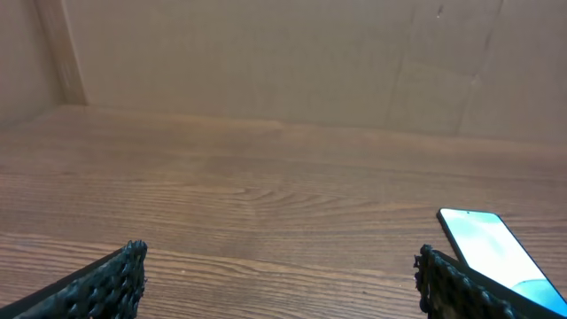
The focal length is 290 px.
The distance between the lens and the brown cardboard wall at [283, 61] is 550 mm.
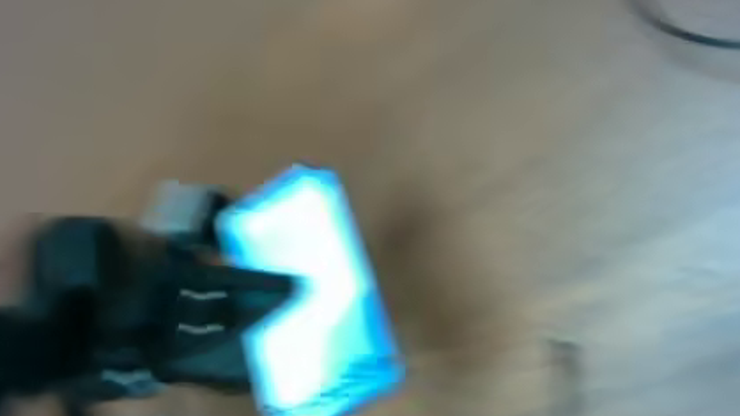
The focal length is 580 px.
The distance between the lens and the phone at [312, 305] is 330 mm.
